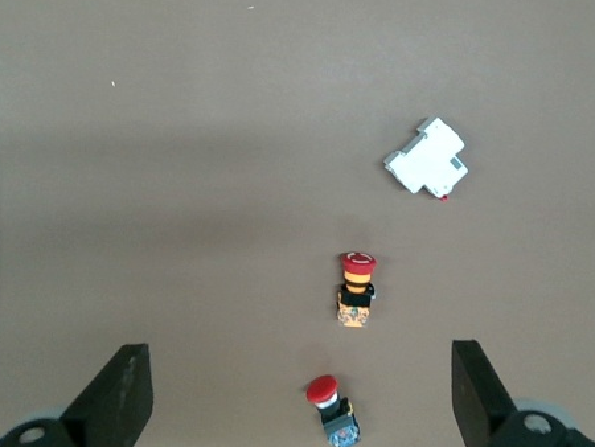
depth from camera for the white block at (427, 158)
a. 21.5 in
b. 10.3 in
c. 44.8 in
a. 21.5 in

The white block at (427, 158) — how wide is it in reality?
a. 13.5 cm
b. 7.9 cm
b. 7.9 cm

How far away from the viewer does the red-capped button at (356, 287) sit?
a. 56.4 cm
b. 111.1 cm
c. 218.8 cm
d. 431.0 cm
a. 56.4 cm

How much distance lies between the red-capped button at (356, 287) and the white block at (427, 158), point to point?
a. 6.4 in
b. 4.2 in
a. 6.4 in

